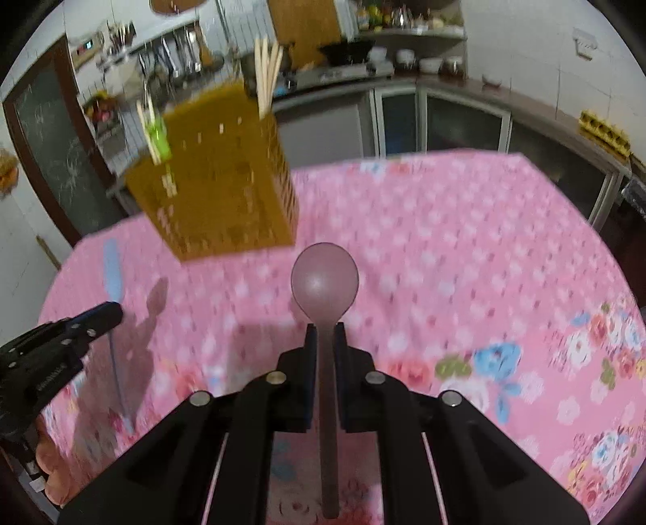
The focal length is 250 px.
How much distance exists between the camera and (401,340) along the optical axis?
16.6 cm

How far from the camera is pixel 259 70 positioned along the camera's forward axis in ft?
0.561

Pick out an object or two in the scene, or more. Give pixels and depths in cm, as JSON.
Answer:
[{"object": "mauve spoon", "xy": [325, 278], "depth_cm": 12.8}, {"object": "pink bench", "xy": [444, 263], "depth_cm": 20.4}]

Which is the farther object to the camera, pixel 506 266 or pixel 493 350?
pixel 506 266

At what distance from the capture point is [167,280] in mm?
255

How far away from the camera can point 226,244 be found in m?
0.249

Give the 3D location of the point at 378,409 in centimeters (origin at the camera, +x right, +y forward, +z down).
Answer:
(1.6, 6.4, 4.3)

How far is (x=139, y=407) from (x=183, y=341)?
85 millimetres

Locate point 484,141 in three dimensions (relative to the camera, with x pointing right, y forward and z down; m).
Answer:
(0.736, 0.859, -0.564)

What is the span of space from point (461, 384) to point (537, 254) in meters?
0.164

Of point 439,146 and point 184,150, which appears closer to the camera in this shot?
point 184,150

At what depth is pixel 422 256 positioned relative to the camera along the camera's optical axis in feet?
0.697

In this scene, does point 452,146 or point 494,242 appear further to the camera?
point 452,146

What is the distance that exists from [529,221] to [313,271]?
26.8 centimetres

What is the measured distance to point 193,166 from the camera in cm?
18.1

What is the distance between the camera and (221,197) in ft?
0.676

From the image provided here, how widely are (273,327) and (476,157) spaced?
385 mm

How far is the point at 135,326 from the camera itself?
0.711 ft
